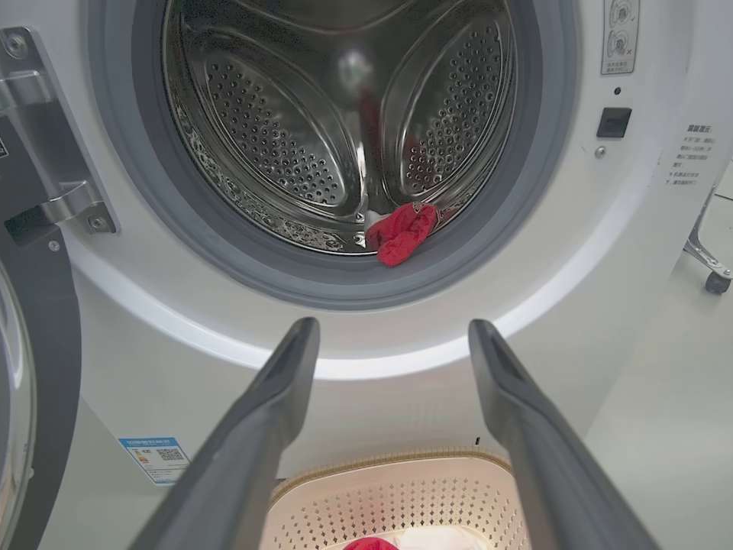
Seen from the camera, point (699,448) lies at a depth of 50 cm.
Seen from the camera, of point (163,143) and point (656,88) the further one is point (163,143).
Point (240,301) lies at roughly 35 cm from the camera.
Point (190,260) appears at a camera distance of 32 cm.
